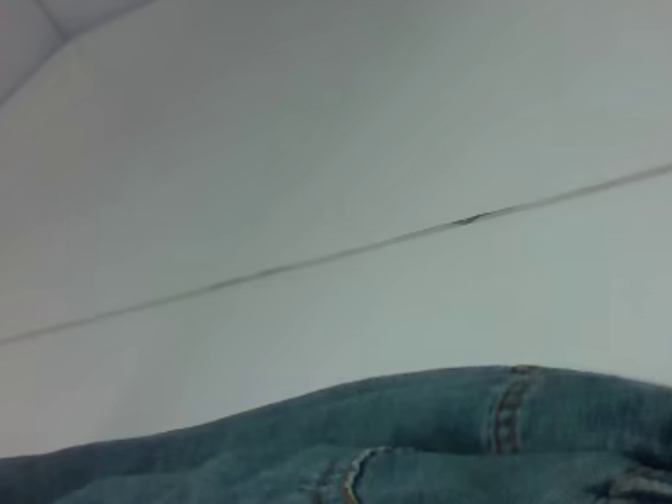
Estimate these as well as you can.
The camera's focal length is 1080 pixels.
Comparing how far the spot at pixel x=671, y=263 and the spot at pixel x=215, y=176 are from the camera, the nearer is the spot at pixel x=671, y=263.
Comparing the spot at pixel x=4, y=431 with the spot at pixel x=485, y=272, the object at greater depth is the spot at pixel x=4, y=431.
From the viewpoint of this photo, the spot at pixel x=501, y=304 is 16 in away.
